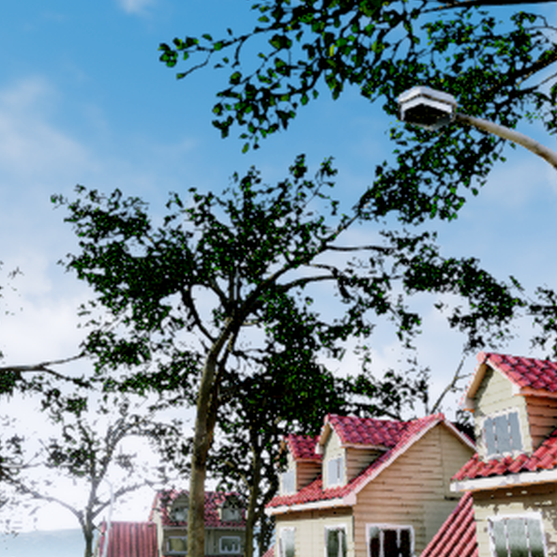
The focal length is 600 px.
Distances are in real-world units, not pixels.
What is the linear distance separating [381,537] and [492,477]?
8.25 meters

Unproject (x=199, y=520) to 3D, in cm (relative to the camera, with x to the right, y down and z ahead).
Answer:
(-430, 1343, 3578)

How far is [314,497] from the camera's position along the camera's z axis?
82.3ft

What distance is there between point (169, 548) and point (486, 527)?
49176 mm

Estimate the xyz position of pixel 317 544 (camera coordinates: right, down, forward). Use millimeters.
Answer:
(1675, 10432, 25021)

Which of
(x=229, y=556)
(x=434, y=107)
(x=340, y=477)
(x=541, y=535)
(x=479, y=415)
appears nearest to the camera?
(x=434, y=107)

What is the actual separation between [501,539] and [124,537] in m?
52.2

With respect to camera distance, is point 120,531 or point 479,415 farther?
point 120,531

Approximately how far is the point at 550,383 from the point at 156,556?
52.3m

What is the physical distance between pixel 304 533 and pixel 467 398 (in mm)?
12534

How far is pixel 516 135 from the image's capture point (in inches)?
225

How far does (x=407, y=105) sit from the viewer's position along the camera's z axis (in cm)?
531

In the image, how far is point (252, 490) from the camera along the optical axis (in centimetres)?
4477

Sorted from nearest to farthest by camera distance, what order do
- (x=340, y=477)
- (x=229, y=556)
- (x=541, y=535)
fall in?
(x=541, y=535)
(x=340, y=477)
(x=229, y=556)

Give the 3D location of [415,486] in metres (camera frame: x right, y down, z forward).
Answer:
(5.40, 7.92, 23.92)

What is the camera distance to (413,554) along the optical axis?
904 inches

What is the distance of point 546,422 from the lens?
15.1 metres

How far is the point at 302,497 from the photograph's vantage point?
26.5 meters

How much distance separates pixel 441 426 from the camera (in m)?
25.3

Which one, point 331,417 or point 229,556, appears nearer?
point 331,417

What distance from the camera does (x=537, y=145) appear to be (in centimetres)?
576

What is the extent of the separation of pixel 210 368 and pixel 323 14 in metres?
32.5

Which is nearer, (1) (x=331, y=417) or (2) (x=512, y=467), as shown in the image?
(2) (x=512, y=467)
